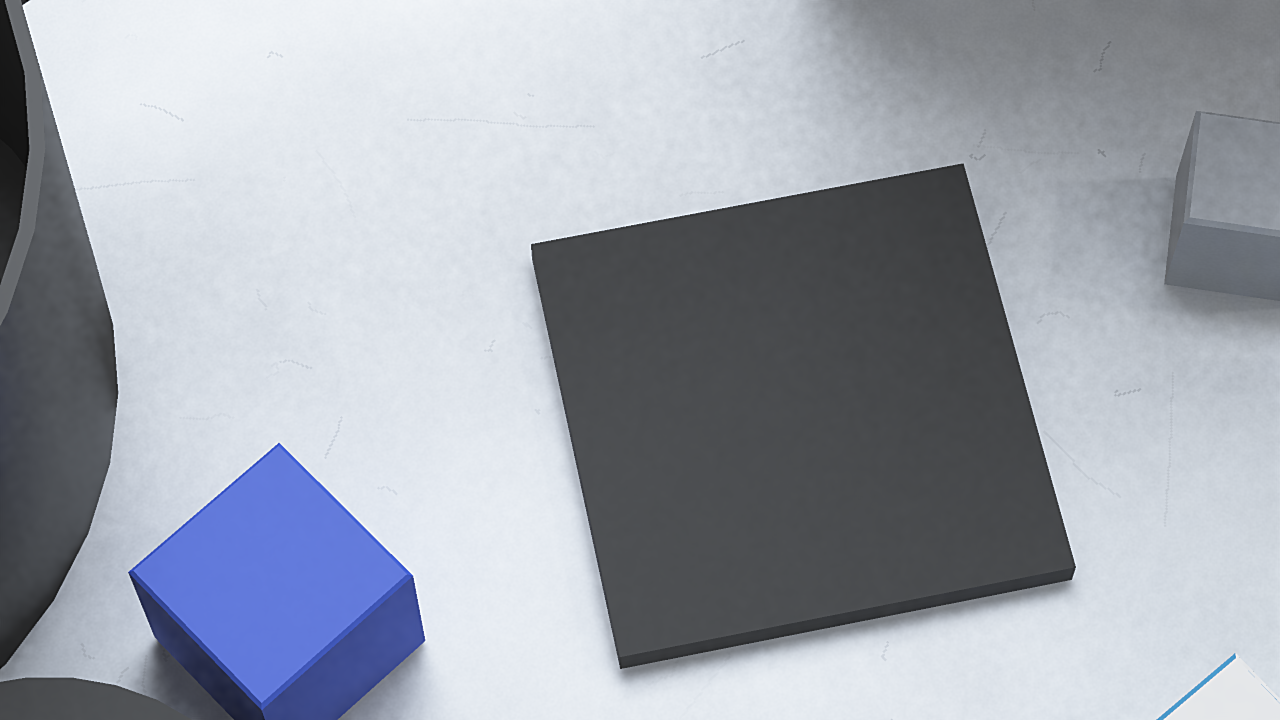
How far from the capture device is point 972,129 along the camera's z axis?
76.7 cm

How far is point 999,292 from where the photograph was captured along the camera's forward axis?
0.74 meters

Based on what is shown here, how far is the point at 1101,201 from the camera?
75.9 centimetres

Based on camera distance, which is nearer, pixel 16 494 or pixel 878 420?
pixel 16 494

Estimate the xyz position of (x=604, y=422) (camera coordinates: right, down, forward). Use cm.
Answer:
(-0.8, 1.4, 72.8)

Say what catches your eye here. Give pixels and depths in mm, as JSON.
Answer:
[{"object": "cube", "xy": [280, 598], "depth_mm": 676}]

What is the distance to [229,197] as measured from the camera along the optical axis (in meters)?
0.76

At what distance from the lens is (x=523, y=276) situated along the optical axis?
2.466ft

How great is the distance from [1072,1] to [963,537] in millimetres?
141

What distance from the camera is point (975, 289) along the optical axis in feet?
2.43

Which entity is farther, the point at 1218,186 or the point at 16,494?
the point at 1218,186

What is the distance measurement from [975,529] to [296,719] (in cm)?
15.1

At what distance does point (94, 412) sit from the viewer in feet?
2.33

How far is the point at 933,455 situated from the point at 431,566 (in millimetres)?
112

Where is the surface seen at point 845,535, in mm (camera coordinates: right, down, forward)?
(44, 38, 717)

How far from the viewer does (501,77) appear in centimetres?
77.3

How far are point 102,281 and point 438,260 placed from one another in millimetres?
76
